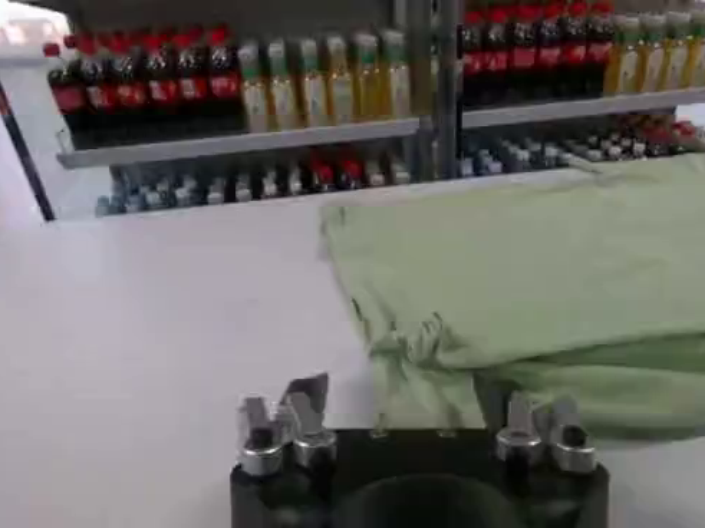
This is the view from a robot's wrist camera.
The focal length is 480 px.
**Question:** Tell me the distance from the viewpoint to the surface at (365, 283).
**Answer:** In camera coordinates, the surface at (365, 283) has a depth of 36.8 cm.

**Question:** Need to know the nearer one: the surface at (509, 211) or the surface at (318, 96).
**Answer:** Between the surface at (509, 211) and the surface at (318, 96), the one closer to the camera is the surface at (509, 211).

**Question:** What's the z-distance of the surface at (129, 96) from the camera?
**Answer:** The depth of the surface at (129, 96) is 114.2 cm.

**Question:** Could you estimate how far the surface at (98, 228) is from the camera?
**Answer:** Judging by eye, the surface at (98, 228) is 51.8 cm from the camera.

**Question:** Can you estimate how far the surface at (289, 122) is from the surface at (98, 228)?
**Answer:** The 3D distance between the surface at (98, 228) and the surface at (289, 122) comes to 76.6 cm.

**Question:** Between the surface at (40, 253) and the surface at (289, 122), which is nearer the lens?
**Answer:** For the surface at (289, 122) versus the surface at (40, 253), closer to the camera is the surface at (40, 253).

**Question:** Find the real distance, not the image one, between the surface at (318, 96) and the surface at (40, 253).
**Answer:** The distance from the surface at (318, 96) to the surface at (40, 253) is 85.3 cm.

